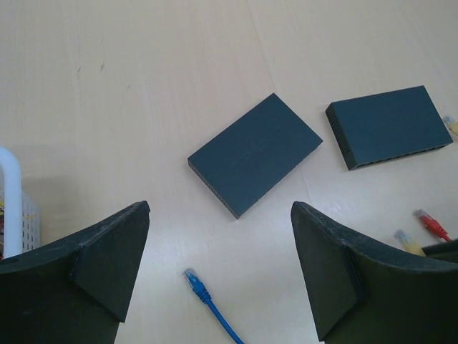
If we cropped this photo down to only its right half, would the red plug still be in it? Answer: yes
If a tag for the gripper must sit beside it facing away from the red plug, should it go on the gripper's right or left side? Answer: left
